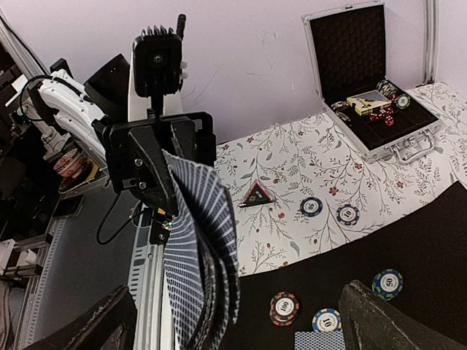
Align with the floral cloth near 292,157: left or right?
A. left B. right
B
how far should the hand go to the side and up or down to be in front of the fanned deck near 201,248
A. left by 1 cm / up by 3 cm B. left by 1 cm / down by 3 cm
A
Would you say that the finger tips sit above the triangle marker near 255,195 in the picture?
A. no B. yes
A
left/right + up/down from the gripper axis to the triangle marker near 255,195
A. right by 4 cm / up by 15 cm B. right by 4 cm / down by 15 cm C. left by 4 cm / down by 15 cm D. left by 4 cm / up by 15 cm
B
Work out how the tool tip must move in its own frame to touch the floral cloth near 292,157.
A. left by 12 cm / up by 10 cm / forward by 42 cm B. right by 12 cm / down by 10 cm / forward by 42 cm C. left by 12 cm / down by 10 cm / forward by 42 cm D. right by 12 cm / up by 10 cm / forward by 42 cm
B
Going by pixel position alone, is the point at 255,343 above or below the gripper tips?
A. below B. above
A
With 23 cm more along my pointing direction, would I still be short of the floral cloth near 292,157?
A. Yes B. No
A
